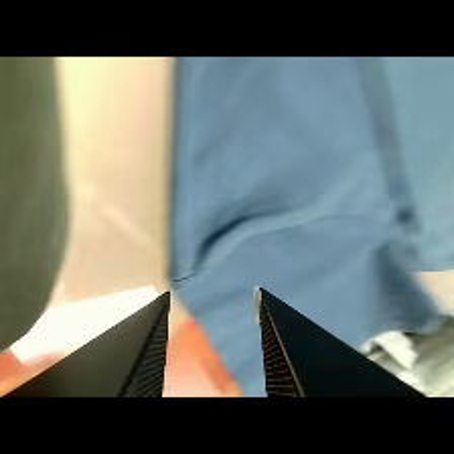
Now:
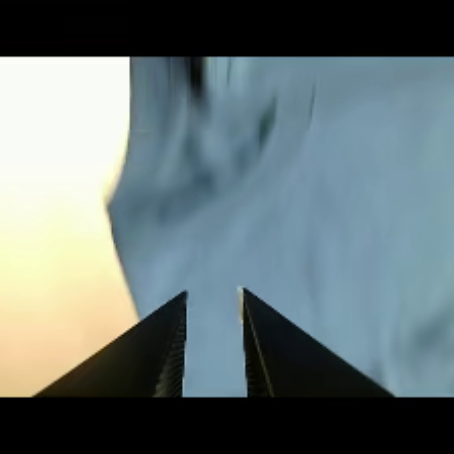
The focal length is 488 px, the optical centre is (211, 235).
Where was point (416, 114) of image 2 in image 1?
out of view
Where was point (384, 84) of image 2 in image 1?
out of view
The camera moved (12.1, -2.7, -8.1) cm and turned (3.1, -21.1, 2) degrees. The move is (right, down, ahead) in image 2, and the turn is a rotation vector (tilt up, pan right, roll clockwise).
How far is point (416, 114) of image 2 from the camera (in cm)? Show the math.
In image 1: out of view, so can't triangulate
Depth ≈ 30.2 cm
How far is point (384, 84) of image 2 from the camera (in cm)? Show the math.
In image 1: out of view, so can't triangulate
Depth ≈ 28.6 cm
